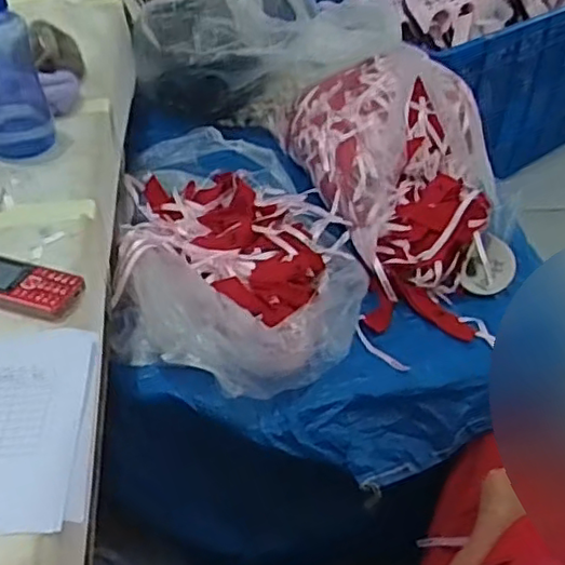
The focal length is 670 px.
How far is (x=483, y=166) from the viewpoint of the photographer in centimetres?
104.9

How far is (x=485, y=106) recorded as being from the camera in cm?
186.7

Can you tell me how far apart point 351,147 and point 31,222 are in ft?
1.62

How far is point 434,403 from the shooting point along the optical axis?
837 millimetres

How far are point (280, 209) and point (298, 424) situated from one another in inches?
14.51

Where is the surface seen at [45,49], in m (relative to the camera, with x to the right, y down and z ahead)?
(-0.348, -0.342, 1.031)

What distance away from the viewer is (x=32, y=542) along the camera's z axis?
0.49 meters

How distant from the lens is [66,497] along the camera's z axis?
20.68 inches

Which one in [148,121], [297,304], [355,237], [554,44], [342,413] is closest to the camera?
[342,413]

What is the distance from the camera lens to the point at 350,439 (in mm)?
796

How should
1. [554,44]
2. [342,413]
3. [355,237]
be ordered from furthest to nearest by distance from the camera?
[554,44] > [355,237] > [342,413]

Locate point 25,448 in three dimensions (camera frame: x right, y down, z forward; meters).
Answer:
(-0.214, 0.139, 0.560)

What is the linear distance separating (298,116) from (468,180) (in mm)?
319

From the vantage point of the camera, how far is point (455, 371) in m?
0.85

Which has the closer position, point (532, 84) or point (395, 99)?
point (395, 99)

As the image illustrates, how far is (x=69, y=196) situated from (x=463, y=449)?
0.61m

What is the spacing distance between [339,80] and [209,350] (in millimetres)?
604

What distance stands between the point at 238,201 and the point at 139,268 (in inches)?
7.44

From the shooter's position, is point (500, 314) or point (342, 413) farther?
point (500, 314)

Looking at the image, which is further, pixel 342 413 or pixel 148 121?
pixel 148 121

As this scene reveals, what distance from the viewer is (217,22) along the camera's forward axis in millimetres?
1259

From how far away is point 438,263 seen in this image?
3.112 ft

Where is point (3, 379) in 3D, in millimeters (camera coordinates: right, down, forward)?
(-253, 89, 615)
